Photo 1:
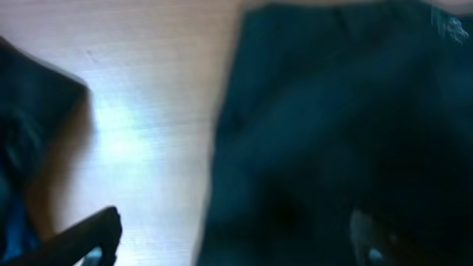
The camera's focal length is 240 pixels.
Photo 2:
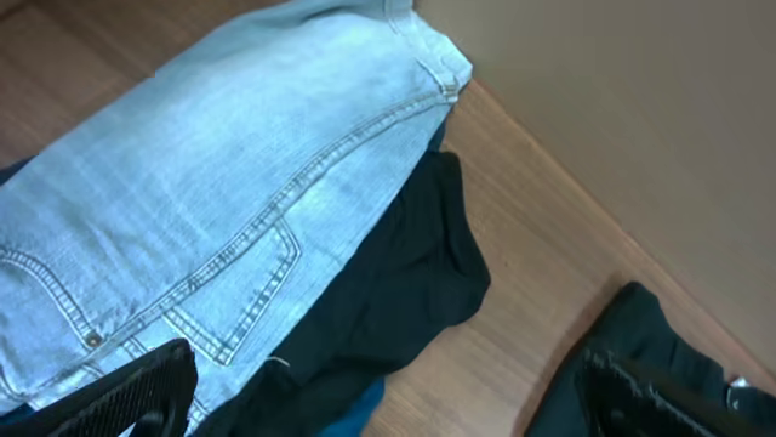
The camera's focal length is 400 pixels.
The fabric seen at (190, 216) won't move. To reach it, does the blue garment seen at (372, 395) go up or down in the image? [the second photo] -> Up
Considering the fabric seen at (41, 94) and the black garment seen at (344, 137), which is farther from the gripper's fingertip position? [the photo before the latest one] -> The fabric
